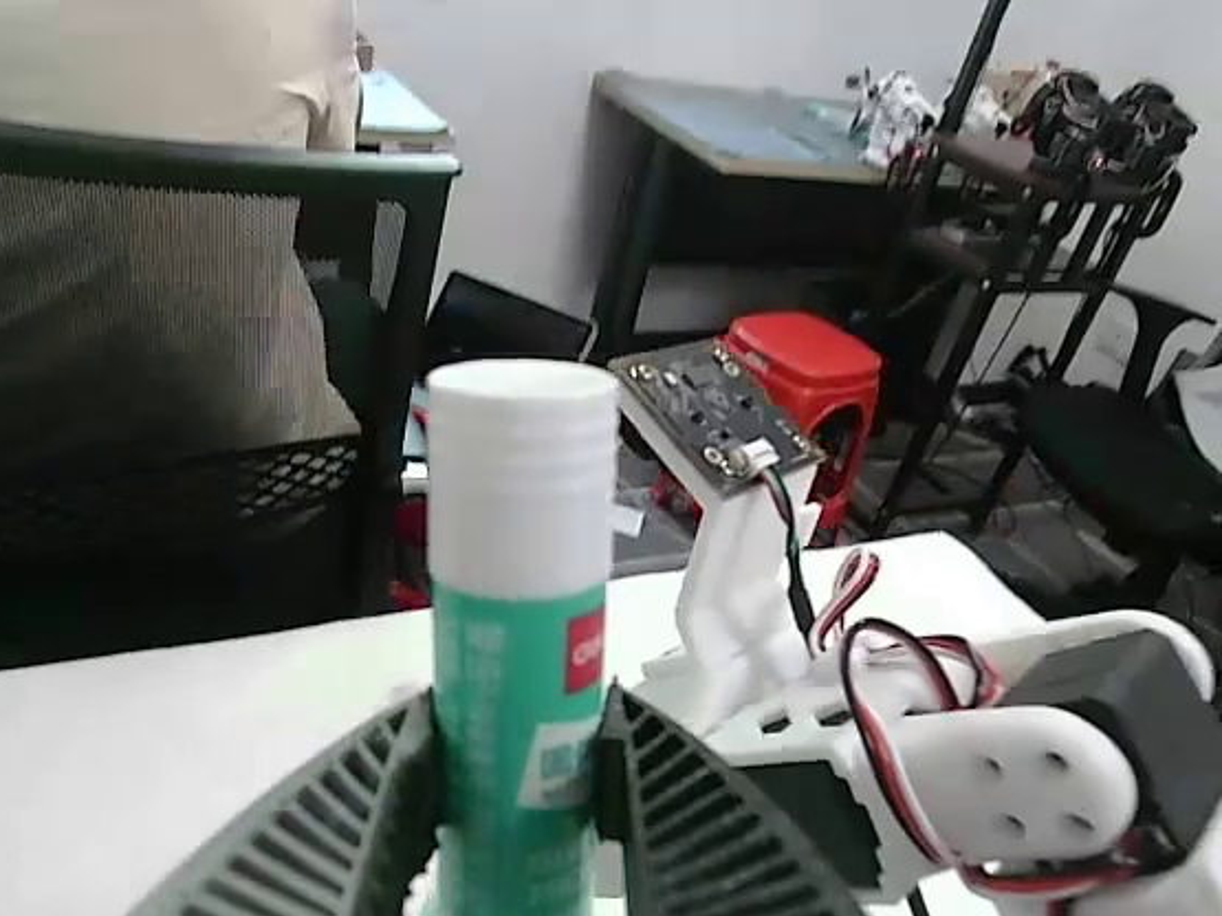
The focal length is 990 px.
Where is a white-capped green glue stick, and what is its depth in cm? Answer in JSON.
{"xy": [518, 663], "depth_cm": 11.6}
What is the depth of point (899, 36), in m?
2.466
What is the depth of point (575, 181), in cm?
237.9
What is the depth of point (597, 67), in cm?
224.8
